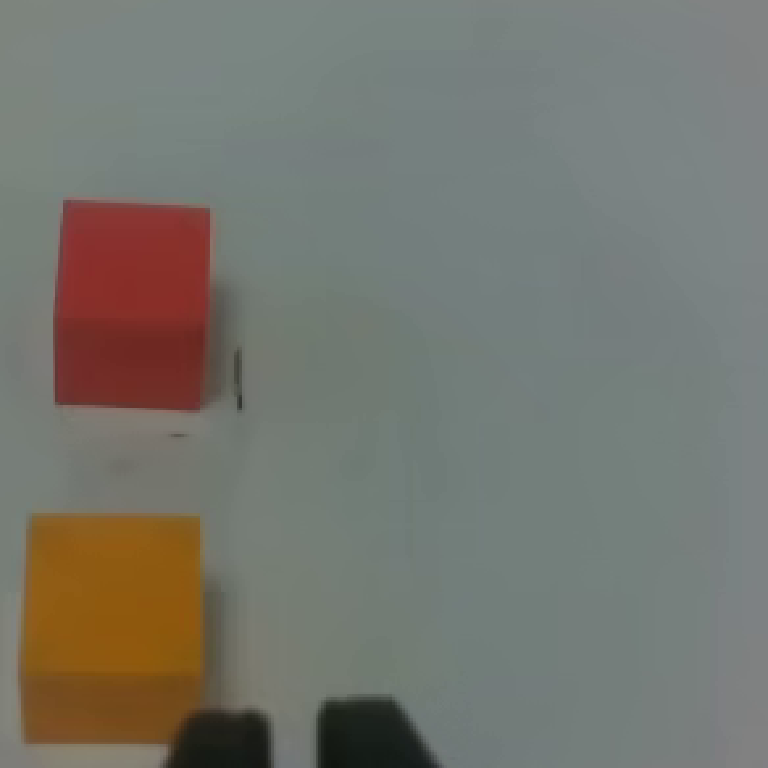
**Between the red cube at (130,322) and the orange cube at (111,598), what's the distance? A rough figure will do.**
8 cm

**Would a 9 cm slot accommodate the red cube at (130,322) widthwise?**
Yep

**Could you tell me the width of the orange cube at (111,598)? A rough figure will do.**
4 cm

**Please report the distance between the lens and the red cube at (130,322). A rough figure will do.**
41 cm

